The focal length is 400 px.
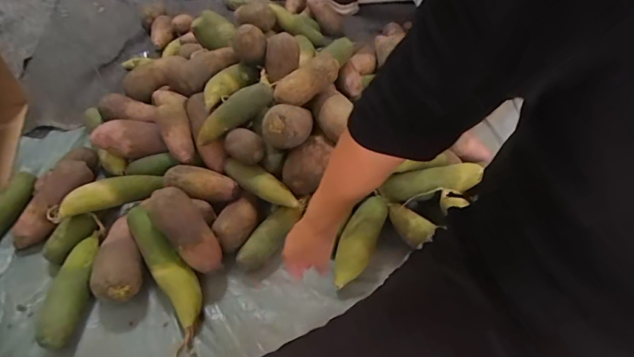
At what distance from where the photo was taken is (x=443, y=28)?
0.959 ft

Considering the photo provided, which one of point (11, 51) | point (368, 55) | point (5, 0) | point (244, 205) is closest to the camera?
point (244, 205)

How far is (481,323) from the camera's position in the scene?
0.975ft

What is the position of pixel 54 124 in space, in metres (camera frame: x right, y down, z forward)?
(-0.626, -0.128, 0.955)

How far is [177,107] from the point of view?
83.8cm

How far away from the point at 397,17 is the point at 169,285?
131.1 cm

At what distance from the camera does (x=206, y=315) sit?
671 mm

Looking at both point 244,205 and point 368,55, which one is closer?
point 244,205

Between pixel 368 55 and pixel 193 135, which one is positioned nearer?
pixel 193 135

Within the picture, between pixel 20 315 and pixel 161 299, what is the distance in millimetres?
221

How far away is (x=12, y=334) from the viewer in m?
0.634

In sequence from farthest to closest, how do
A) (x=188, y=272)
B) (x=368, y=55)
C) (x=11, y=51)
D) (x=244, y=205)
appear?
(x=11, y=51)
(x=368, y=55)
(x=244, y=205)
(x=188, y=272)

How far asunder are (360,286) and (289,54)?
0.476m

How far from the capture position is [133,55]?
1225 mm

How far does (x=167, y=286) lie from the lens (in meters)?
0.651

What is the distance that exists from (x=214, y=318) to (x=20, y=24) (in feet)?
3.999

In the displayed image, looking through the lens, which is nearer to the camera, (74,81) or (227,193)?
(227,193)

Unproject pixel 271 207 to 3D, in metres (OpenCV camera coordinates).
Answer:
(-0.089, 0.056, 0.784)

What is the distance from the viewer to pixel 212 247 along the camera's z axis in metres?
0.678

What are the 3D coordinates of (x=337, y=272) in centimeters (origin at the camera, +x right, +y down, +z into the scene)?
(3.6, 16.0, 68.6)

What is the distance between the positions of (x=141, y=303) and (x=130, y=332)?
50 mm

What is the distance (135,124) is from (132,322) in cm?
41.1

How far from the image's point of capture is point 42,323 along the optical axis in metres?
0.580
